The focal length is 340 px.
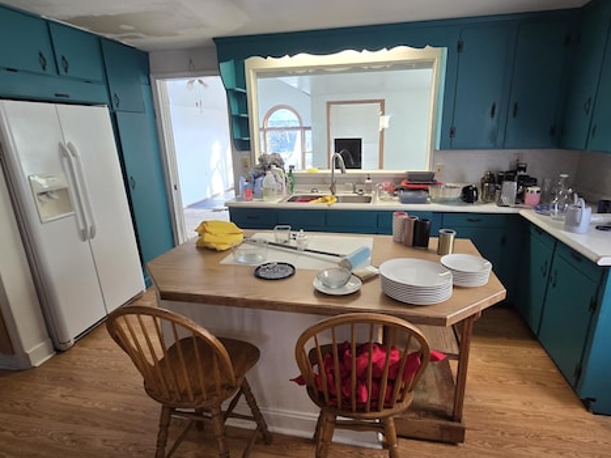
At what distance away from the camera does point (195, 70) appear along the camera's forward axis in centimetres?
348

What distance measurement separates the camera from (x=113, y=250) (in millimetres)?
2953

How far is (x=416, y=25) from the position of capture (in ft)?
9.04

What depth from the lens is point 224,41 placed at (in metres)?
3.11

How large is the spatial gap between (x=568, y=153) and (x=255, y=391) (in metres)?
3.22

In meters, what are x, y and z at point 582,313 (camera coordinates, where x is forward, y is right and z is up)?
(1.78, 1.52, -0.46)

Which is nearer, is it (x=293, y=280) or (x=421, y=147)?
(x=293, y=280)

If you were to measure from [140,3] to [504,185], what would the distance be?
293 centimetres

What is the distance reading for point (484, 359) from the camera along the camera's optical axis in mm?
2227

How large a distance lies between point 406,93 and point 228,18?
5.05 metres

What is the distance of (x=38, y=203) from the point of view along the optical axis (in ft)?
7.71

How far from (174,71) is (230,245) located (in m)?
2.54

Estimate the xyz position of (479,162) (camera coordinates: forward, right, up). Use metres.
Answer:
(3.10, 1.63, 0.62)

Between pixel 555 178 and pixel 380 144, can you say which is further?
pixel 380 144

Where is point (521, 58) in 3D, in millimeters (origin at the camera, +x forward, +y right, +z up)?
(2648, 1734, 1365)

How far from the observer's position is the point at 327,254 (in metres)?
1.74

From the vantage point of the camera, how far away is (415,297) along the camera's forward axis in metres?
1.24

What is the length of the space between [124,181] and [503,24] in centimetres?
352

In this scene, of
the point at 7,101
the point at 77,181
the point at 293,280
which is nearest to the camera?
the point at 293,280

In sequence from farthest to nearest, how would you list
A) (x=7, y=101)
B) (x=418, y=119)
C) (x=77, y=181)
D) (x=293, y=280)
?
1. (x=418, y=119)
2. (x=77, y=181)
3. (x=7, y=101)
4. (x=293, y=280)

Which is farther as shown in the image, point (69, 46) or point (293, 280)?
point (69, 46)

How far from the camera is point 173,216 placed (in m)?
4.02

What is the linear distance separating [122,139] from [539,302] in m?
3.72
